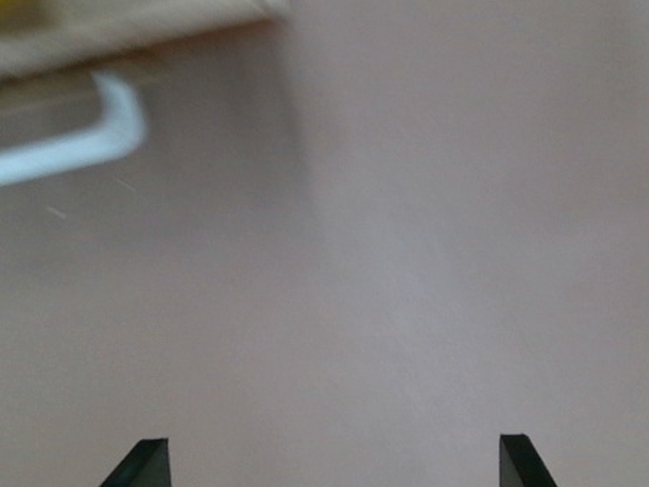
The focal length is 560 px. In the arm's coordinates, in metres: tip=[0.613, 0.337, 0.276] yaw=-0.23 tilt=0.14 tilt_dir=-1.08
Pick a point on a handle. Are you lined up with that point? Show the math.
Handle: at (38, 153)
Spot straight below the gripper: (321, 242)
Gap right in the picture: about -0.198 m
Gap up in the picture: about 0.072 m
Picture right, in the arm's axes = (cos(yaw), sin(yaw)) = (cos(-0.23), sin(-0.23)) = (0.974, -0.228)
Picture up, in the arm's axes = (-sin(yaw), cos(yaw)) = (0.228, 0.974)
Move = gap right * picture right + gap up * picture up = -0.198 * (0.974, -0.228) + 0.072 * (0.228, 0.974) = (-0.176, 0.115) m
Goal = tip + move = (0.613, 0.337) + (-0.176, 0.115) = (0.437, 0.452) m
Length of the move = sqrt((-0.176)^2 + 0.115^2) = 0.210 m
Lined up (within 0.02 m)? 0.210 >= 0.02, so no
